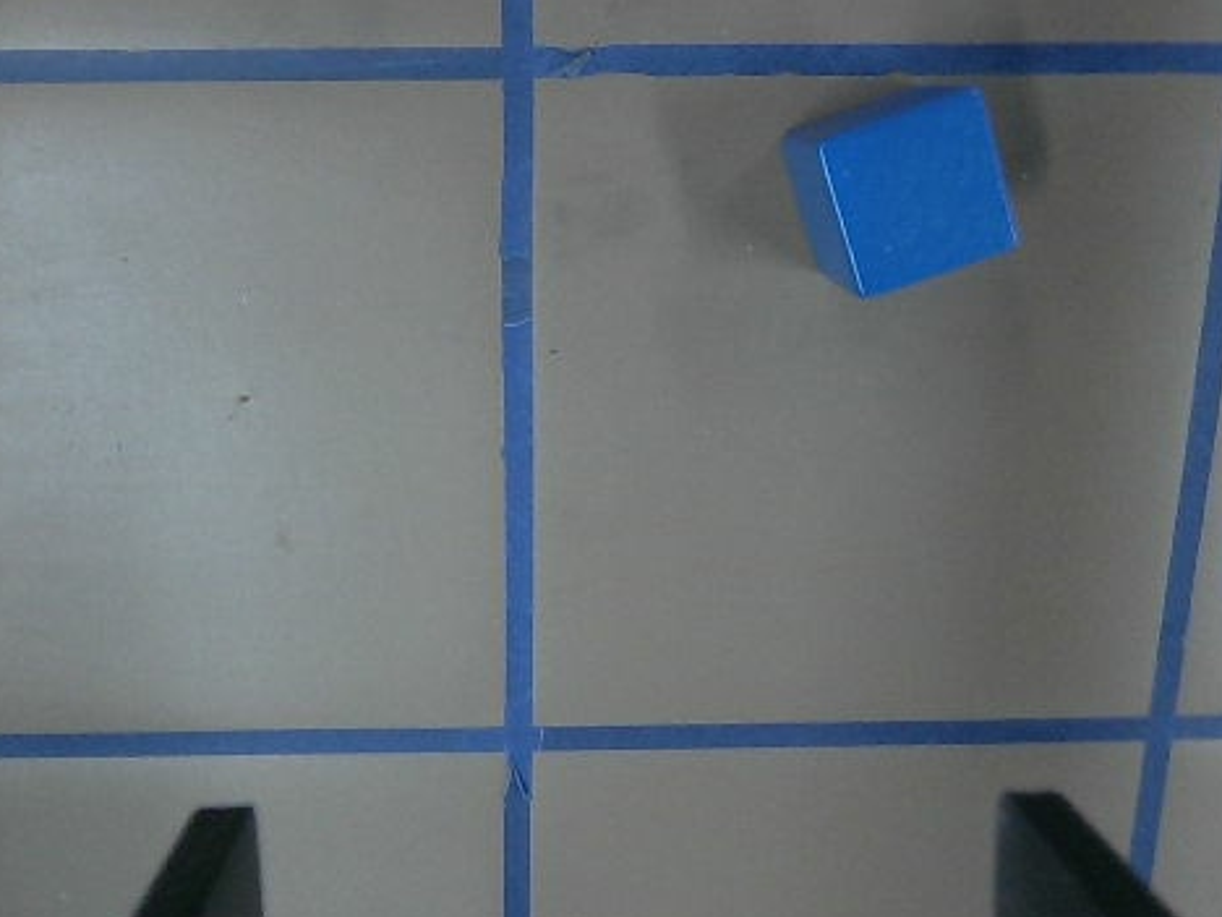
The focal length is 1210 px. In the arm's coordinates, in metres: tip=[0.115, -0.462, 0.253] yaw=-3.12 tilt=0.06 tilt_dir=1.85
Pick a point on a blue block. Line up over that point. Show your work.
Blue block: at (899, 178)
Spot straight below the gripper: (553, 426)
Gap right in the picture ≈ 0.100 m
Gap up in the picture ≈ 0.081 m
Picture right, in the arm's axes = (cos(yaw), sin(yaw)) = (cos(-3.12), sin(-3.12)) = (-1.000, -0.022)
Picture up, in the arm's axes = (-sin(yaw), cos(yaw)) = (0.022, -1.000)
Move = gap right · picture right + gap up · picture up = 0.100 · (-1.000, -0.022) + 0.081 · (0.022, -1.000) = (-0.098, -0.083) m
Goal = tip + move = (0.115, -0.462) + (-0.098, -0.083) = (0.017, -0.545) m
Distance to move = √((-0.098)² + (-0.083)²) = 0.128 m
Lined up already (within 0.02 m)? 0.128 ≥ 0.02, so no
